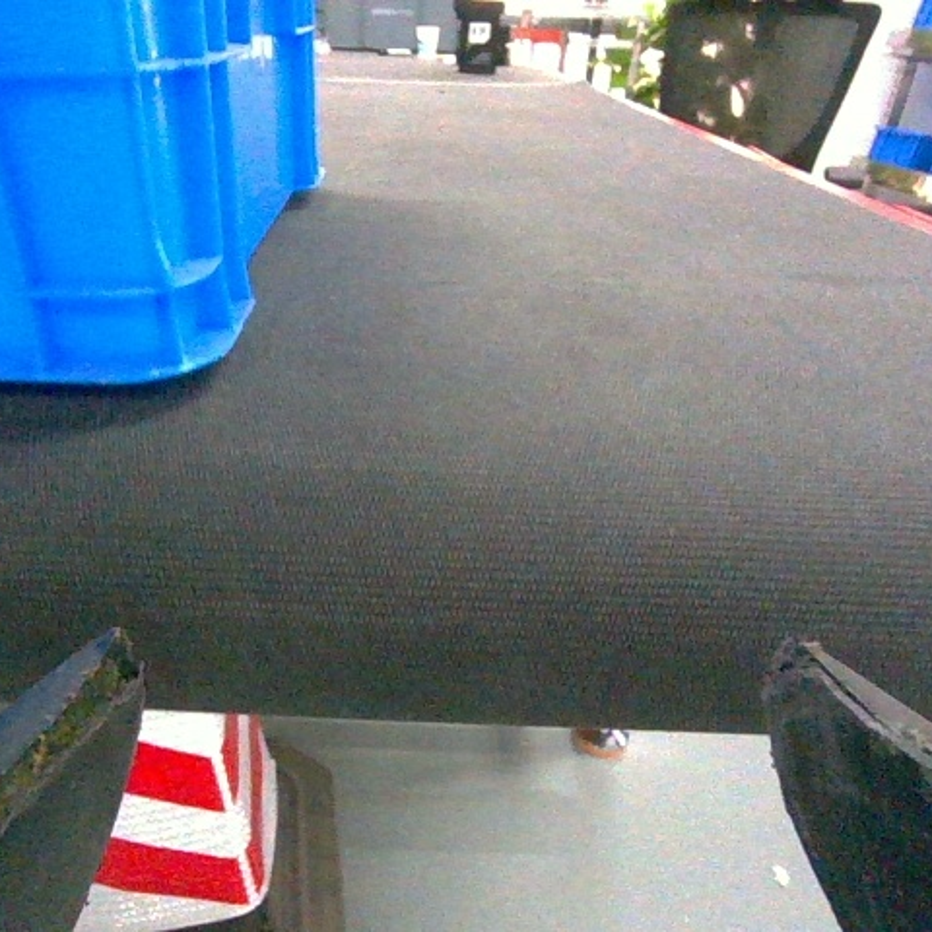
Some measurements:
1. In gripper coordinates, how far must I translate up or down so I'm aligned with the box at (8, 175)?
40 millimetres up
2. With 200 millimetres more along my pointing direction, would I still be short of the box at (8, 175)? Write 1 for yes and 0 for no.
0
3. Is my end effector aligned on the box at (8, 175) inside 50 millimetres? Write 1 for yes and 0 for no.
0
